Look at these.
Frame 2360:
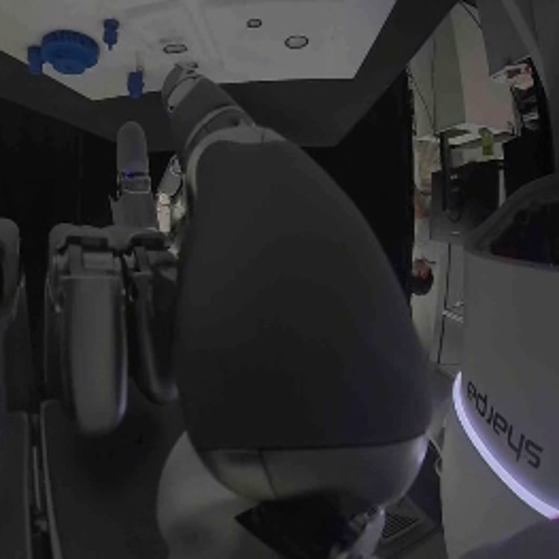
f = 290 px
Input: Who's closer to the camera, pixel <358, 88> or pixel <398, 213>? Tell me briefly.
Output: Going with pixel <358, 88>.
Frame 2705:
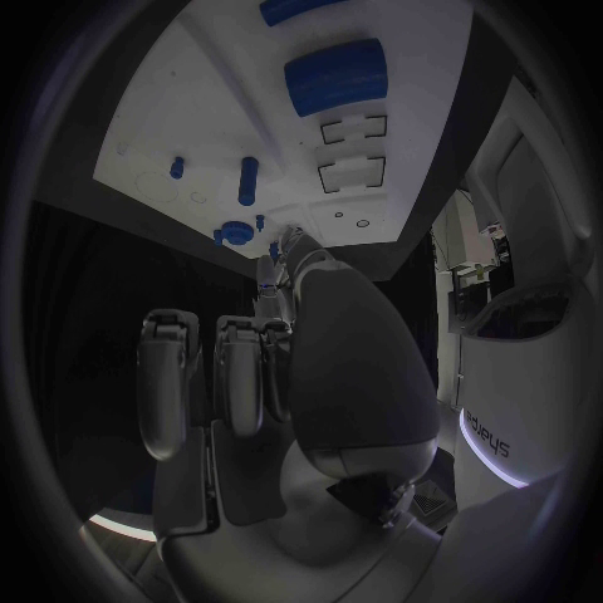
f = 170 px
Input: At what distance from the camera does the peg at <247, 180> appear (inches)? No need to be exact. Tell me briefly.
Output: 5 in.
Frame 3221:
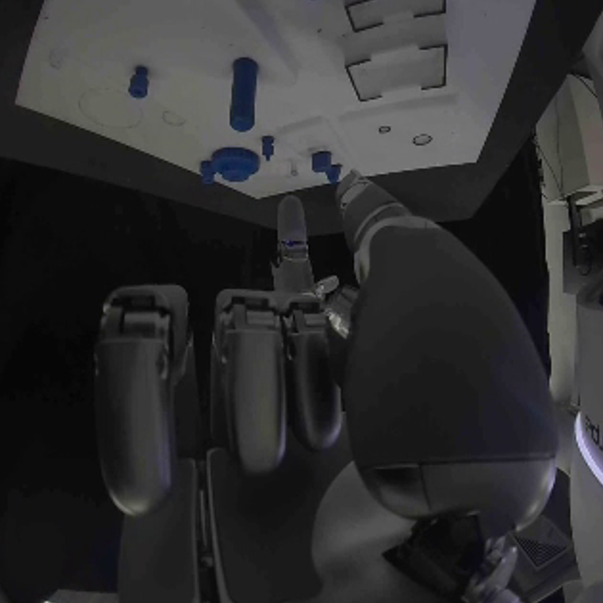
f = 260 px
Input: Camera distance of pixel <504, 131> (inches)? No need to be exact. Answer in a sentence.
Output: It's 8 in away.
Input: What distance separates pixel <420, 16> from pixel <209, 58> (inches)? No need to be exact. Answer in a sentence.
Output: My estimate is 5 in.
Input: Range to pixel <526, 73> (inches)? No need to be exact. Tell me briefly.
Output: About 5 in from the camera.
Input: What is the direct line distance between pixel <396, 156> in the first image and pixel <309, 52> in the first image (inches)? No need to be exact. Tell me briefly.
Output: Estimated: 58 in.
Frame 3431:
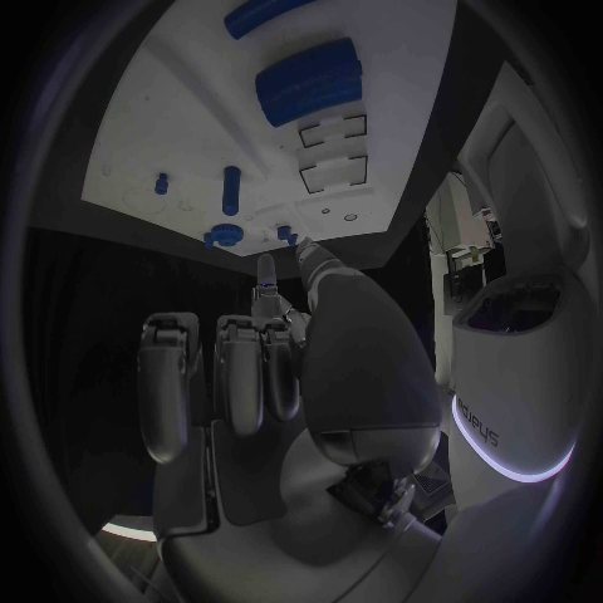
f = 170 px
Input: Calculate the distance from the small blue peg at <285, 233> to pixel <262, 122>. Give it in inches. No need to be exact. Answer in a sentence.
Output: They're about 7 in apart.
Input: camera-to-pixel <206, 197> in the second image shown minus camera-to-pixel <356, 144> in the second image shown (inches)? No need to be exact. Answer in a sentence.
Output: It's 3 in deeper.
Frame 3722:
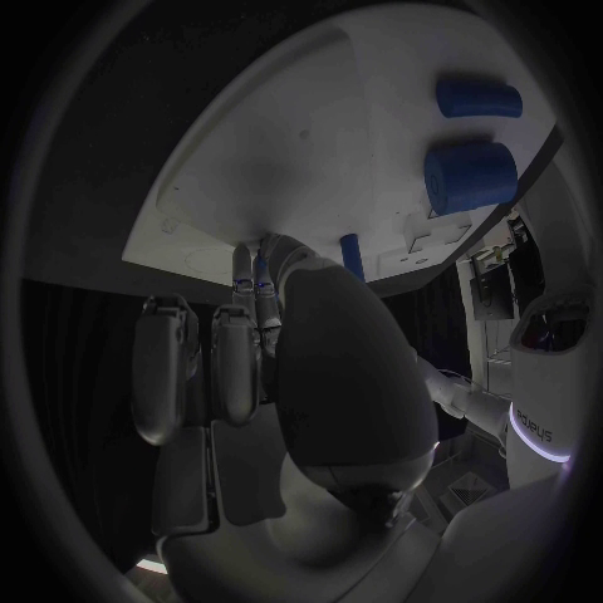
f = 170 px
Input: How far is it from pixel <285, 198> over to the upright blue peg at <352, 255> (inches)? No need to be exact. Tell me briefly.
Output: ~3 in
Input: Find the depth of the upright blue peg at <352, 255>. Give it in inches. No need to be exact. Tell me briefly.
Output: About 5 in.
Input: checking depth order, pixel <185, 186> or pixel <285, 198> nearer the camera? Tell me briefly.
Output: pixel <185, 186>
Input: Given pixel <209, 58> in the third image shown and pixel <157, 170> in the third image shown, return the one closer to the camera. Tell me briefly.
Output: Pixel <209, 58> in the third image shown, it seems.
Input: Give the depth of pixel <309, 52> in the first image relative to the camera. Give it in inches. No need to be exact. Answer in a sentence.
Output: The depth is 11 in.
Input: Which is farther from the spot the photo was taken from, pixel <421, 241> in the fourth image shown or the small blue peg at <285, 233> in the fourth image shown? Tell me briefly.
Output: Pixel <421, 241> in the fourth image shown.
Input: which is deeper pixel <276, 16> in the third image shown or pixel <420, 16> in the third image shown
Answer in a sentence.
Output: Pixel <276, 16> in the third image shown is farther.
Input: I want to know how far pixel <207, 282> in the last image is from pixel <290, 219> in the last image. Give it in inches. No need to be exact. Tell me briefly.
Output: ~7 in
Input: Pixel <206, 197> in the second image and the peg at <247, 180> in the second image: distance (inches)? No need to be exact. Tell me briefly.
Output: Approximately 4 in.
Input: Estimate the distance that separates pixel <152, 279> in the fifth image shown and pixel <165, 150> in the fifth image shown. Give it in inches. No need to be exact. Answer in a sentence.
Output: It comes to 7 in.
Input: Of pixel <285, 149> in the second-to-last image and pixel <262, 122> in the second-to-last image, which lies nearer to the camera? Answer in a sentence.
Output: It's pixel <262, 122> in the second-to-last image.
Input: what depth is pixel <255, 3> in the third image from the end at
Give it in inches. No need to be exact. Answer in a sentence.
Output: I'd estimate 4 in.
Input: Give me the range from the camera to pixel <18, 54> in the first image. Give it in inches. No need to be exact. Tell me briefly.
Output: Approximately 7 in.
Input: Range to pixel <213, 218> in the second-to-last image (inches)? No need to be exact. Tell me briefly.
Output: Depth: 10 in.
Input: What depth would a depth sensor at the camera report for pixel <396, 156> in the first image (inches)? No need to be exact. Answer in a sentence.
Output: Its depth is about 61 in.
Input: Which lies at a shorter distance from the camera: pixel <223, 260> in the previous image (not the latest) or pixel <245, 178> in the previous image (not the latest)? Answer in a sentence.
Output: That's pixel <245, 178> in the previous image (not the latest).
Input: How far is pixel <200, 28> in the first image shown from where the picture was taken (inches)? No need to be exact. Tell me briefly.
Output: Roughly 8 in from the viewpoint.
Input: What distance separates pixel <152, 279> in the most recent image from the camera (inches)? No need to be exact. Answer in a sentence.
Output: That's 7 in.
